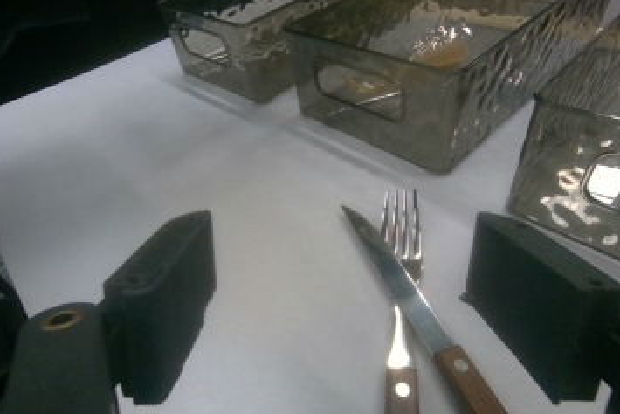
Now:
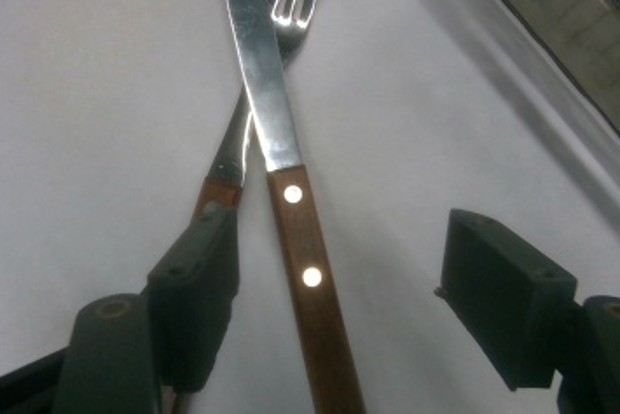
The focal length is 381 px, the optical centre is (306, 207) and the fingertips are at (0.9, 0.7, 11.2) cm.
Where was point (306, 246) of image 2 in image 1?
[486, 401]
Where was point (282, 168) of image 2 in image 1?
[443, 349]
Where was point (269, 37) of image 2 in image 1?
[400, 268]
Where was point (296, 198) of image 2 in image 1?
[464, 368]
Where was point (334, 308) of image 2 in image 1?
out of view
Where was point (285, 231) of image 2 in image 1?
[465, 394]
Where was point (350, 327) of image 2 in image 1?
out of view
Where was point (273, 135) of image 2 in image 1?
[427, 330]
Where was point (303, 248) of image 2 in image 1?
[485, 404]
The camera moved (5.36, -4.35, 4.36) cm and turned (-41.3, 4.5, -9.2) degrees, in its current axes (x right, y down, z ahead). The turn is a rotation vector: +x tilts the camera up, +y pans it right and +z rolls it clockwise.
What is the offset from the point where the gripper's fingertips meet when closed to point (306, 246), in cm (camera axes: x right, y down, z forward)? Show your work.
Match in image 1: (486, 401)
Lens distortion: small
With the camera's turn undone = (486, 401) rotated by (41.3, -4.5, 9.2) degrees = (427, 130)
Shift in x = 427 - 306 = 121 px
Pixels from centre = 427 - 306 = 121 px
Depth = (focal length * move right - pixels from centre * move ahead) / shift = (381 * 5.36 - 121 * 4.36) / 121 = (2042.16 - 527.56) / 121 = 1514.6 / 121 = 12.5 cm
Right of the camera = (x - centre x) * depth / focal length = (306 - 306) * 12.5 / 381 = 0.0 cm
Down from the camera = (y - centre y) * depth / focal length = (246 - 207) * 12.5 / 381 = 1.3 cm
Offset = (right, down, depth) - fingertips = (0.0, 1.3, 12.5) - (0.9, 0.7, 11.2) = (-0.9, 0.6, 1.3) cm
Would closing now pinch that exact spot? maybe
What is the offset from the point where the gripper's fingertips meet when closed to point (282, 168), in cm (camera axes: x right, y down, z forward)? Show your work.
Match in image 1: (443, 349)
Lens distortion: small
With the camera's turn undone = (443, 349) rotated by (41.3, -4.5, 9.2) degrees = (406, 81)
Shift in x = 406 - 282 = 124 px
Pixels from centre = 406 - 306 = 100 px
Depth = (focal length * move right - pixels from centre * move ahead) / shift = (381 * 5.36 - 100 * 4.36) / 124 = (2042.16 - 436) / 124 = 1606.16 / 124 = 13.0 cm
Right of the camera = (x - centre x) * depth / focal length = (282 - 306) * 13.0 / 381 = -0.8 cm
Down from the camera = (y - centre y) * depth / focal length = (168 - 207) * 13.0 / 381 = -1.3 cm
Offset = (right, down, depth) - fingertips = (-0.8, -1.3, 13.0) - (0.9, 0.7, 11.2) = (-1.7, -2.0, 1.8) cm
Would closing now pinch that exact spot? no
